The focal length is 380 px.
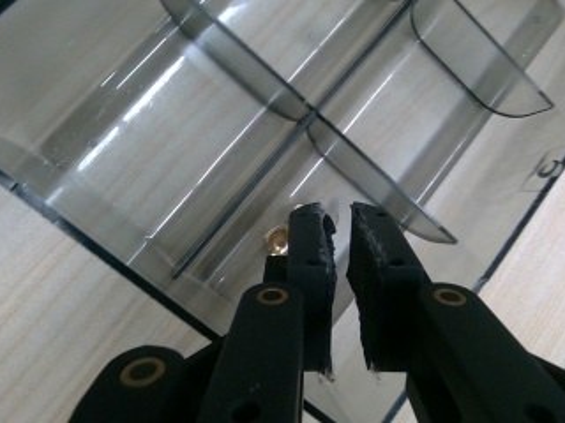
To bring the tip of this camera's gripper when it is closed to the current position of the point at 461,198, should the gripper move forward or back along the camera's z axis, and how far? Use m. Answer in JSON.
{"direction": "forward", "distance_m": 0.032}

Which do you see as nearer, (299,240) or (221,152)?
(299,240)

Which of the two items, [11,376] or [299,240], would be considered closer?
[299,240]

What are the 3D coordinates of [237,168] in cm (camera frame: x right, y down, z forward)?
(-1.5, -1.4, 13.0)

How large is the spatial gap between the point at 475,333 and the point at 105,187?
0.11m

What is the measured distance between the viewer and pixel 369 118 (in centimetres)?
13.9

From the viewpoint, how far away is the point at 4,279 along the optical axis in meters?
0.12

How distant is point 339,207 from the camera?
136 millimetres

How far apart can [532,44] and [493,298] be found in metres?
0.11

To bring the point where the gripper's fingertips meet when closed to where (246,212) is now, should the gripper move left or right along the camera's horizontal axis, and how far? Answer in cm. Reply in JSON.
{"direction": "left", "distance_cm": 2.8}

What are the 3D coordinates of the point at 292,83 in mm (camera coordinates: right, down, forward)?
(4, -45, 134)

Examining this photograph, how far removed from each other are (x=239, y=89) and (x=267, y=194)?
37 mm

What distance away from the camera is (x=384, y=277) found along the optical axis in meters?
0.07

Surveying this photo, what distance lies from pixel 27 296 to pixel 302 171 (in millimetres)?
94

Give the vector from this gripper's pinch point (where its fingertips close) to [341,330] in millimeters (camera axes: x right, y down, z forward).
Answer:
(3, 31, 10)

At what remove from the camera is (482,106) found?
14.6cm

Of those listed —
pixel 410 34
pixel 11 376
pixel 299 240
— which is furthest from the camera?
pixel 410 34

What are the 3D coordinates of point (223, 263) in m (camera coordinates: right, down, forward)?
(-0.019, 0.017, 0.129)

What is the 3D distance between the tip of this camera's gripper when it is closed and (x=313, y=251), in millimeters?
32

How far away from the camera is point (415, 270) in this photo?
0.242ft

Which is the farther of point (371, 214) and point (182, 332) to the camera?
point (182, 332)

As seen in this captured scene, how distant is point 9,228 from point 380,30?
0.458ft

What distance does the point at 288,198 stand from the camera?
133mm

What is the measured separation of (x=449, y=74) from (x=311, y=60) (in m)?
0.06

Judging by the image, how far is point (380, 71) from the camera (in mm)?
140

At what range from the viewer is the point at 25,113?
118mm

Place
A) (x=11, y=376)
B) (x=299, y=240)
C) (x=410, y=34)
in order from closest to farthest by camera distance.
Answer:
(x=299, y=240)
(x=11, y=376)
(x=410, y=34)
